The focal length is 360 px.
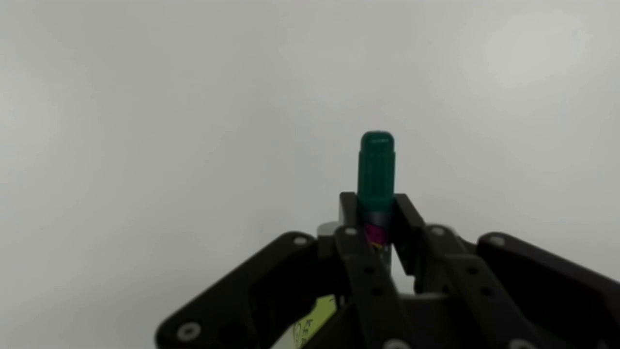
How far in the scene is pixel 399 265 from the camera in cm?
32.0

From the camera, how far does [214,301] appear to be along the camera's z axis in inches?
3.63

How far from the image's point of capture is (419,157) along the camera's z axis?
12.22 inches

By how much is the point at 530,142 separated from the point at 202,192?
0.295m

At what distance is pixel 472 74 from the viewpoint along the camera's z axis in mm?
317

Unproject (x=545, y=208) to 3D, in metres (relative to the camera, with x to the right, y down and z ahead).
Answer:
(0.218, 0.030, 0.332)

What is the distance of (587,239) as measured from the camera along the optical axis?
13.38 inches

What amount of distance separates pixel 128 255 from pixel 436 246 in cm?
24.3

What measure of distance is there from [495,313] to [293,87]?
242mm

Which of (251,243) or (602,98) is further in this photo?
(602,98)

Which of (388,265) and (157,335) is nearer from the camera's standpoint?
(157,335)

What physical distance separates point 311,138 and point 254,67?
74 millimetres

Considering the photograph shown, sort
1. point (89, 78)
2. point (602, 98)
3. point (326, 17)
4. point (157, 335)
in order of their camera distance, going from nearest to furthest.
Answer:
point (157, 335) < point (89, 78) < point (326, 17) < point (602, 98)

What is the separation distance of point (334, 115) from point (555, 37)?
22.5 centimetres

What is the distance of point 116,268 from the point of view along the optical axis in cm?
27.3

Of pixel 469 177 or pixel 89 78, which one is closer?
pixel 89 78

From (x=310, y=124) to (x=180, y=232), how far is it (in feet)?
0.444

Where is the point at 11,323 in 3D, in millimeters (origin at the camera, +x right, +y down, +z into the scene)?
(-222, 109, 264)

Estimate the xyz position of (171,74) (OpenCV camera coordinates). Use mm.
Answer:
(-109, -79, 276)

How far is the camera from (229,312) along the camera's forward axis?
0.290 ft

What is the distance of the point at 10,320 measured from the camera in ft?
0.864

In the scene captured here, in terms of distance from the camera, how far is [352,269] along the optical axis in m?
0.098

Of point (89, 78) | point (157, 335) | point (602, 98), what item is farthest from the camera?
point (602, 98)
